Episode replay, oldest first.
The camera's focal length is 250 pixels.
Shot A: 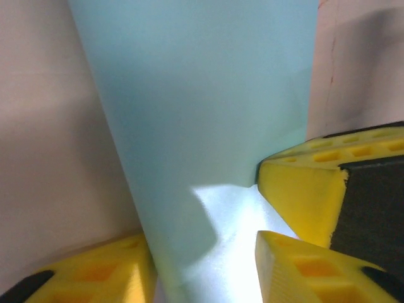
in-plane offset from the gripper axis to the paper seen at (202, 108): Left 2 mm; up 49 mm
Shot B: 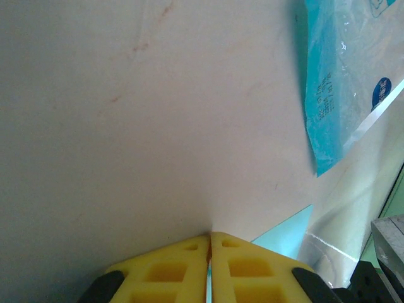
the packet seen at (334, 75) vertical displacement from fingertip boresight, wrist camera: Up 56 mm
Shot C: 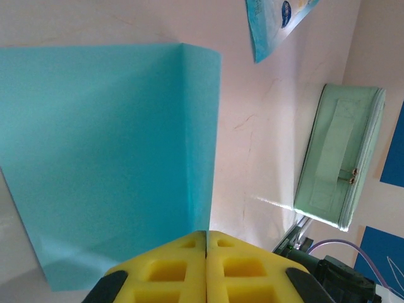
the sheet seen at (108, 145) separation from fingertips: 65 mm
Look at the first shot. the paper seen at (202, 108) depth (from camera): 83 mm
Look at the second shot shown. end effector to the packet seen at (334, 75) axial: 36 mm
